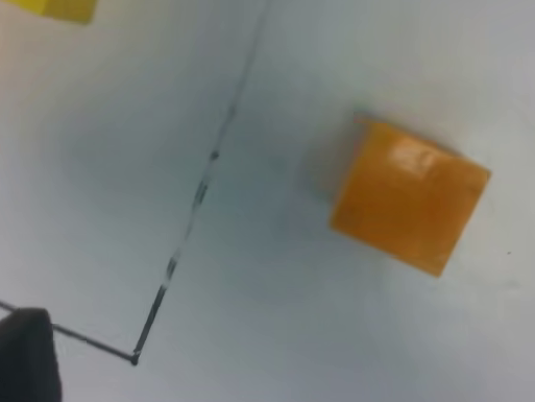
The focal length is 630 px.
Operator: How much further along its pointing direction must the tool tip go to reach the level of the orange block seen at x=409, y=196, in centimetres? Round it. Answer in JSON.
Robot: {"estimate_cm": 8}
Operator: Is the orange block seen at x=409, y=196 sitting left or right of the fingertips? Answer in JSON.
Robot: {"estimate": "right"}
